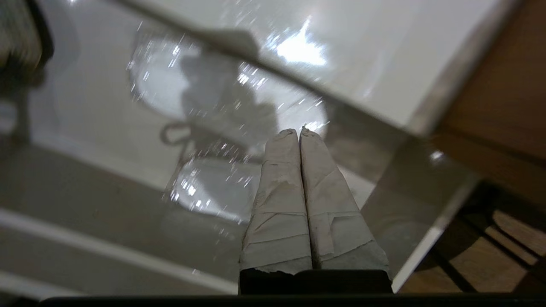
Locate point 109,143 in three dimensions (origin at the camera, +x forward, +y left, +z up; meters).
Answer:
(0.400, 0.242, 0.016)

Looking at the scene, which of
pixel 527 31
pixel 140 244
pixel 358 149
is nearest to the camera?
pixel 527 31

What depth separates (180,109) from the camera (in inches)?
15.36

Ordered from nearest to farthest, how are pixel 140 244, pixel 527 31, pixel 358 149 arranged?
1. pixel 527 31
2. pixel 140 244
3. pixel 358 149

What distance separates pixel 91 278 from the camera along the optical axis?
0.902 feet

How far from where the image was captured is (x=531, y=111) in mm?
158

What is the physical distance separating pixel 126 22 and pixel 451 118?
14.92 inches

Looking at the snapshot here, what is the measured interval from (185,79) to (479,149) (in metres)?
0.342

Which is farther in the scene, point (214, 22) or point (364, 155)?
point (364, 155)

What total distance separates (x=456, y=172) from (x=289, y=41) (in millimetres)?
269

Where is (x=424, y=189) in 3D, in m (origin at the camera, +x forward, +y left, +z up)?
(0.369, -0.205, -0.048)

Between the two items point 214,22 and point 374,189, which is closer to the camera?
point 214,22

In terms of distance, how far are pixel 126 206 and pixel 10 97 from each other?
8.72 inches

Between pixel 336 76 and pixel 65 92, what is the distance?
376 millimetres

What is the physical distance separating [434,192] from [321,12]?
28.0 cm

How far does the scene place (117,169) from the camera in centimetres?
41.3

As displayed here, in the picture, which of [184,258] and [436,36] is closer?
[436,36]

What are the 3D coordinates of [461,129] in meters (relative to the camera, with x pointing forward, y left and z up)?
(0.200, -0.139, 0.018)

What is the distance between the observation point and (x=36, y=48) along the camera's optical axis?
324 millimetres

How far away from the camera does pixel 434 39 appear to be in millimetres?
196

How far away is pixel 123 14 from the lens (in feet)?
1.120

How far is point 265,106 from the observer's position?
1.334ft

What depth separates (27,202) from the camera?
0.306m
